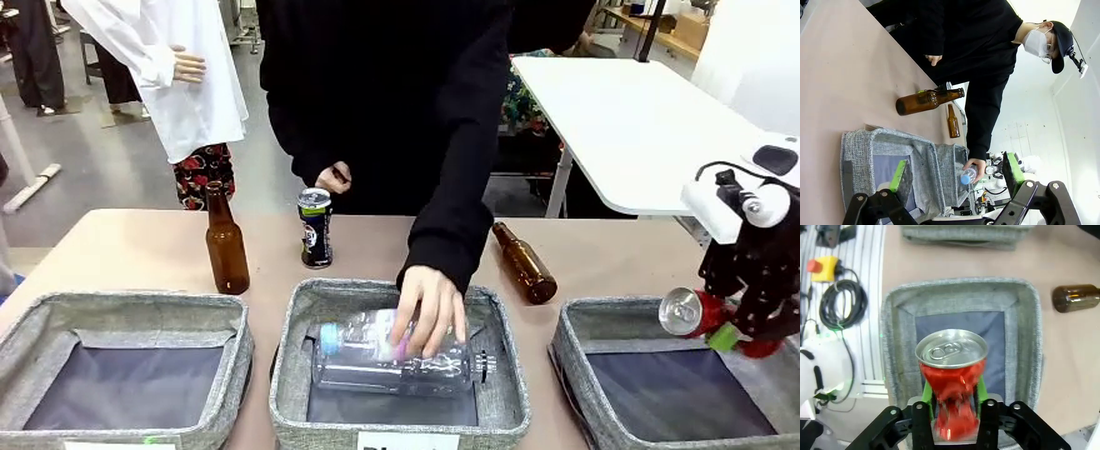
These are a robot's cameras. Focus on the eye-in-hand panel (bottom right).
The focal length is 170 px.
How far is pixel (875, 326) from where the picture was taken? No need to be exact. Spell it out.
Four hundred forty-three millimetres.
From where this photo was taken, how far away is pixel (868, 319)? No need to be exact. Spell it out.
Four hundred forty millimetres.
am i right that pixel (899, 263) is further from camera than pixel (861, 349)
No.
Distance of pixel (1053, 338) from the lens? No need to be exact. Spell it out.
Three hundred fourteen millimetres.
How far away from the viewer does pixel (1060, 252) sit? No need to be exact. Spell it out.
Two hundred eighty-seven millimetres.
